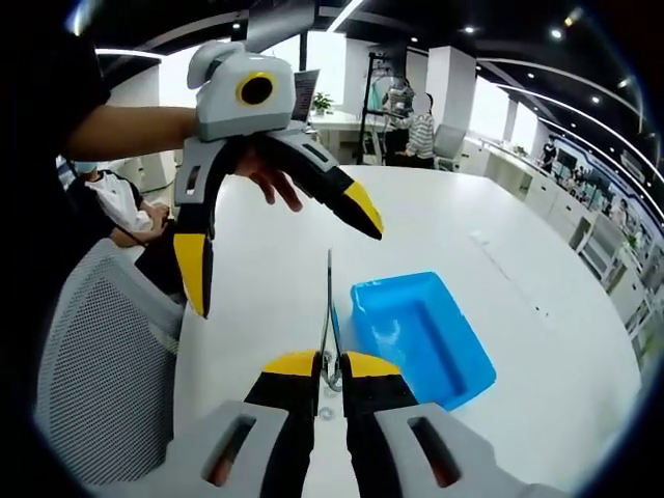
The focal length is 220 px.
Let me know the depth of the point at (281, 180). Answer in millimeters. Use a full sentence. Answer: The depth of the point at (281, 180) is 214 millimeters.
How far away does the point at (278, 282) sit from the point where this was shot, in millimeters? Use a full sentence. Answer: The distance between the lens and the point at (278, 282) is 313 millimeters.
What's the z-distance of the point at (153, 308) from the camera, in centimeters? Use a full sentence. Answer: Relative to the camera, the point at (153, 308) sits at a depth of 20.9 centimeters.
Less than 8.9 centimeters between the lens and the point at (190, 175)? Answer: no
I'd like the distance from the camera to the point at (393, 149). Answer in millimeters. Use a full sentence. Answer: From the lens, the point at (393, 149) is about 2147 millimeters away.
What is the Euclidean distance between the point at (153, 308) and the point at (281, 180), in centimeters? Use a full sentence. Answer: The point at (281, 180) lies at a distance from the point at (153, 308) of about 23.6 centimeters.
